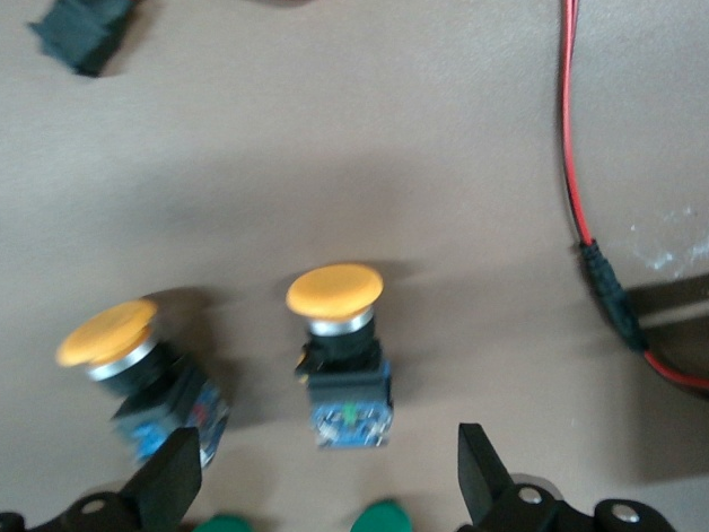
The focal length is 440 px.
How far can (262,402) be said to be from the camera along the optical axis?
0.737 feet

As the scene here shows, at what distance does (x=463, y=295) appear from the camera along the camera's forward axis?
19.9 centimetres

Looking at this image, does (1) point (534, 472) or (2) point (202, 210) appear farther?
(1) point (534, 472)

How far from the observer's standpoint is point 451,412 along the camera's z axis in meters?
0.220

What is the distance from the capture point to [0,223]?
19.9cm

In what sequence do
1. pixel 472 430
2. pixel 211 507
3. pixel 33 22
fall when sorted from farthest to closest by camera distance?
pixel 211 507
pixel 33 22
pixel 472 430

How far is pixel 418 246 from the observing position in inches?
7.60

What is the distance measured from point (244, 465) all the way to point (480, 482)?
0.525 ft

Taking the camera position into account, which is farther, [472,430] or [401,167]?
[401,167]

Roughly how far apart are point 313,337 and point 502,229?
0.093 meters

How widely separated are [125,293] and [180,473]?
0.350 feet

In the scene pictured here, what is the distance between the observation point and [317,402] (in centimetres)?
19.0

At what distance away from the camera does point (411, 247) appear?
0.193 m

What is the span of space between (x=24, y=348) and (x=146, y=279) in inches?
3.13

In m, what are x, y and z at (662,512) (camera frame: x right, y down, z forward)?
(0.167, 0.133, 0.232)

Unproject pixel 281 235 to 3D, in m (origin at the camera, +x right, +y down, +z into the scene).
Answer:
(-0.032, -0.014, 0.195)

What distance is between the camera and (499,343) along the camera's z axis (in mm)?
206

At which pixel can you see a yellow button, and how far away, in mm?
(339, 355), 183 mm
